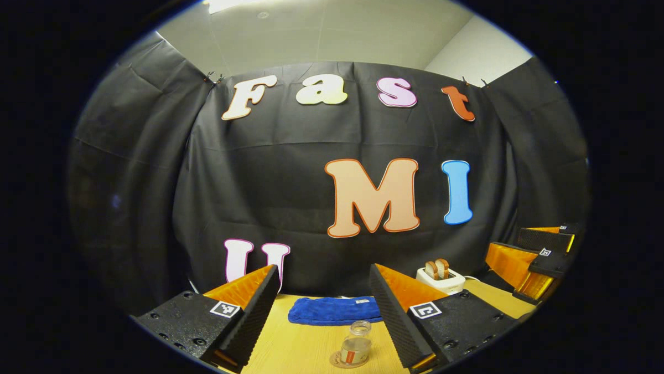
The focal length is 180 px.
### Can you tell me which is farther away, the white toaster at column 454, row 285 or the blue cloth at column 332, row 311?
The blue cloth

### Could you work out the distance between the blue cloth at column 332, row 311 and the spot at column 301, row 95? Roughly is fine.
107 cm

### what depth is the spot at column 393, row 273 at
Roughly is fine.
12 cm

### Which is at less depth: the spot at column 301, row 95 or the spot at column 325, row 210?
The spot at column 325, row 210

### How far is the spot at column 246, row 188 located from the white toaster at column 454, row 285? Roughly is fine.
83 cm

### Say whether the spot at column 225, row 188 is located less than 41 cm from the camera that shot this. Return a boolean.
False

